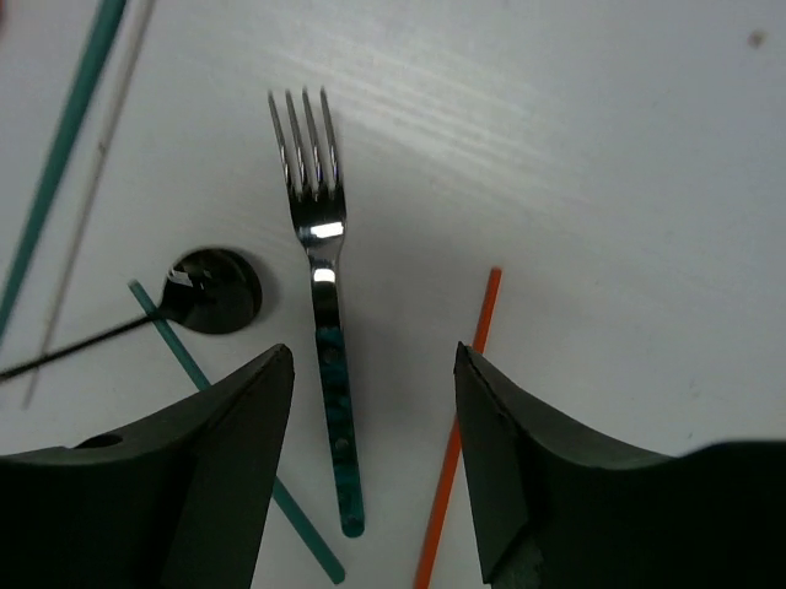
from the fingertips, is the silver fork near x=322, y=308 under 3 cm away
Yes or no?
No
Measure the sideways offset of the orange chopstick near x=442, y=501 from the jaws. (Unit: centimetres) Number only. Count right as positive.
3.2
